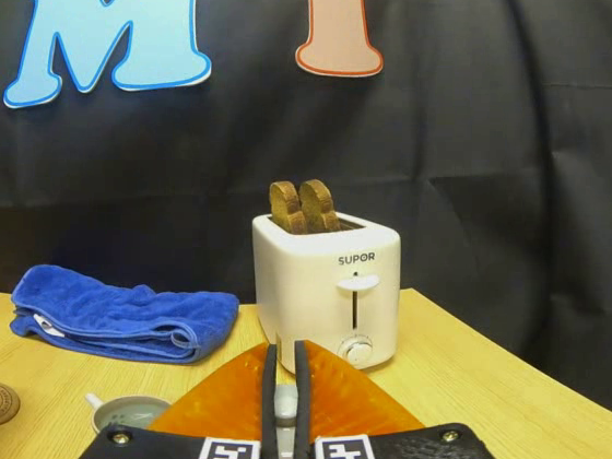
[INFO] front-most of the white two-slot toaster, the spot at pixel x=22, y=125: the white two-slot toaster
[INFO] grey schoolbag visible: no
